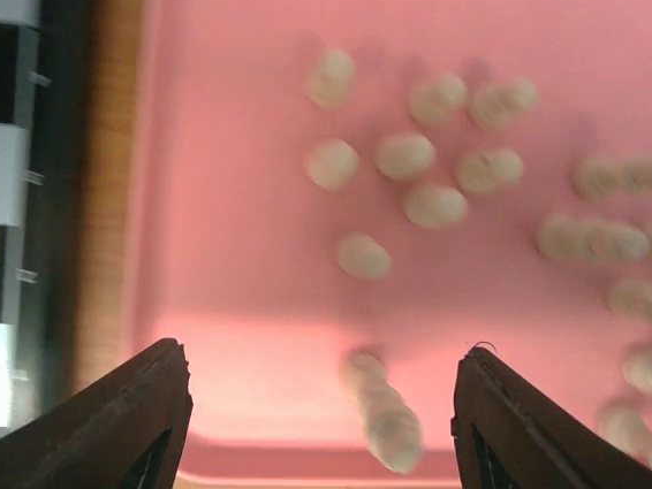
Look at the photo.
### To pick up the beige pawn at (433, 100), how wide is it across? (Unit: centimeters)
About 1.5 cm across.

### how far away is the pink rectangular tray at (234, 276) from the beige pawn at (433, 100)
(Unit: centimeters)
It comes to 9.4 cm.

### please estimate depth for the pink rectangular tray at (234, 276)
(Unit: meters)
The depth is 0.164 m.

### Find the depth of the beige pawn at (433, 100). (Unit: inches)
Somewhere near 6.1 in.

